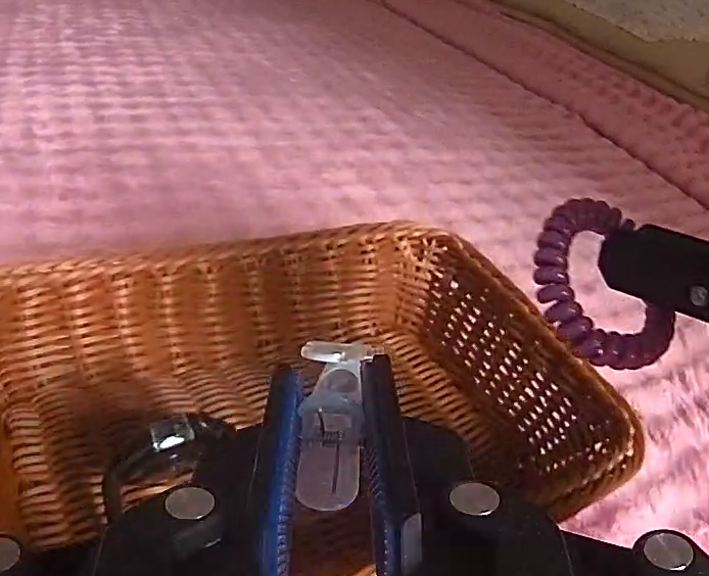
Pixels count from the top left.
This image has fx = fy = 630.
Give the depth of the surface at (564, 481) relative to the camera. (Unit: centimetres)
23.6 centimetres
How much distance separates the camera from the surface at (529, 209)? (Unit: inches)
22.0 inches
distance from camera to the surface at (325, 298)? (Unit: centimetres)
34.7 centimetres
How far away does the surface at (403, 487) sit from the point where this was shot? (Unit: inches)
3.5 inches
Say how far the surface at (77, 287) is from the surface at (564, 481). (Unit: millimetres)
230 millimetres
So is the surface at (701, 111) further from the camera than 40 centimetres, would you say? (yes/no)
yes
